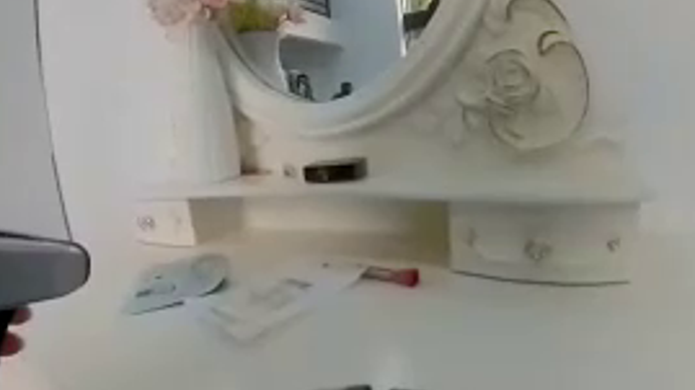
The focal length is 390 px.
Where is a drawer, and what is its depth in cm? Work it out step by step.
Pixel: (546, 236)
Edges: (450, 245), (629, 245)
Apparent size = 629 − 450 = 179 px
True size ≈ 16.2 cm
Depth = focal length × true size ÷ apparent size = 390 × 16.2 ÷ 179 = 35.3 cm
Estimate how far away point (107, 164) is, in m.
0.81
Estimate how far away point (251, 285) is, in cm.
38.7
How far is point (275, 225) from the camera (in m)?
0.60
